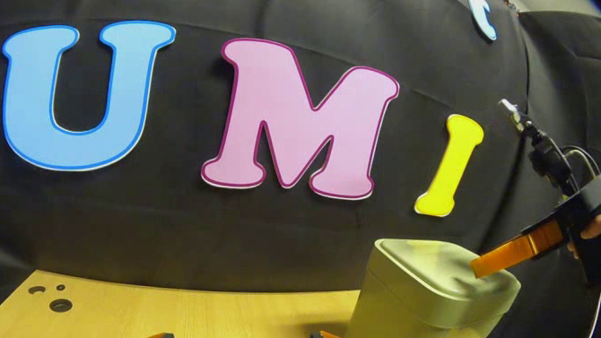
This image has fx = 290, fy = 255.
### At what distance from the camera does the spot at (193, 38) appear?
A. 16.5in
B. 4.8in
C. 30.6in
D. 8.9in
A

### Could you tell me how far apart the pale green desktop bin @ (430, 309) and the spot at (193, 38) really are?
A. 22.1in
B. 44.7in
A

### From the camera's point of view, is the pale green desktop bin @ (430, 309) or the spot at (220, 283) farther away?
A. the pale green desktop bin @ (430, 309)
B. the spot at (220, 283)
B

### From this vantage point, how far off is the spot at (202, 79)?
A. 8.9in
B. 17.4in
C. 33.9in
B

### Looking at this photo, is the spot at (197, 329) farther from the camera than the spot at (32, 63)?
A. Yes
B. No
A

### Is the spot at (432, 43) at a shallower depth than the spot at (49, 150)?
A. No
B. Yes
A

